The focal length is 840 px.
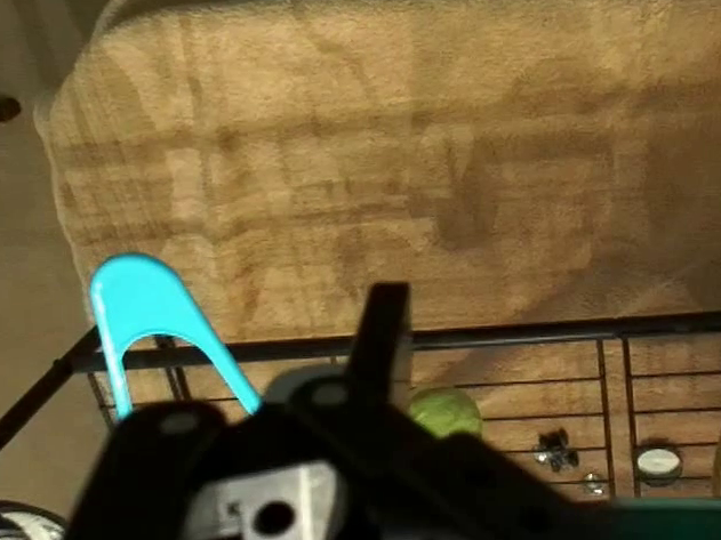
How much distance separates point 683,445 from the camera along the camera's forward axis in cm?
73.9

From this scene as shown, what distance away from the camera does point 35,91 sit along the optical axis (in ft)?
5.341

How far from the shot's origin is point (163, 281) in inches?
14.96

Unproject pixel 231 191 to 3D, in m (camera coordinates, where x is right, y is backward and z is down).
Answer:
(-0.106, -0.718, -0.067)

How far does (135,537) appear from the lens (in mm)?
93

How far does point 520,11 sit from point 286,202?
252mm

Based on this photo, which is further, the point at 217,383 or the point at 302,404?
the point at 217,383

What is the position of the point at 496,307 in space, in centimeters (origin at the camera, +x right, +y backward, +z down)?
(11.8, -71.8, 3.3)

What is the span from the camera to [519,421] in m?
0.767

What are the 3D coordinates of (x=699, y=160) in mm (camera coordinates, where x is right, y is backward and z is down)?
(261, -616, -84)

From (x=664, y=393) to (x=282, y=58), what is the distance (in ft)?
1.412

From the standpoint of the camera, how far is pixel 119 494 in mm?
100

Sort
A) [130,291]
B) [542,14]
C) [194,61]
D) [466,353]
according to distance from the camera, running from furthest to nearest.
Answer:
[466,353], [194,61], [542,14], [130,291]

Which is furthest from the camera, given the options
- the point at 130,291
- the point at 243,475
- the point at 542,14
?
the point at 542,14

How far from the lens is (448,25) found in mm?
615

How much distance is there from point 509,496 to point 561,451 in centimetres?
71.4

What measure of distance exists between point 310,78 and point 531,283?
9.79 inches

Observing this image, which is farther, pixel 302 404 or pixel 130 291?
pixel 130 291

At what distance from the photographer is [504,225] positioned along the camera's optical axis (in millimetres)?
680

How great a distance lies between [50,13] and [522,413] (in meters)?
1.198

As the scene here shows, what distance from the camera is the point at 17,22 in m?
1.571

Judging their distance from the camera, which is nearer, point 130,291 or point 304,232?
point 130,291
